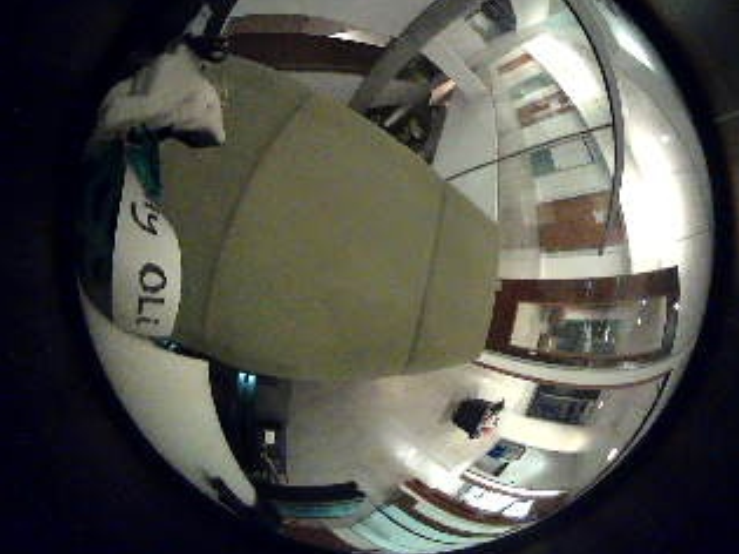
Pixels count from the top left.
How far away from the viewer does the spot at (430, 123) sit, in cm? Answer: It's about 363.2 cm away.
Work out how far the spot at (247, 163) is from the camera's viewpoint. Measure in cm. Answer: Estimated at 29.8 cm.
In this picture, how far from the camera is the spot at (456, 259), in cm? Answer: I'd say 65.1 cm.
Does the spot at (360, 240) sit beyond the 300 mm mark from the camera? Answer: yes
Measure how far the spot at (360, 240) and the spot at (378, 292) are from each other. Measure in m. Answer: Roughly 0.151 m in a straight line.
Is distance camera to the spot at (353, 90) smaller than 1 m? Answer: no
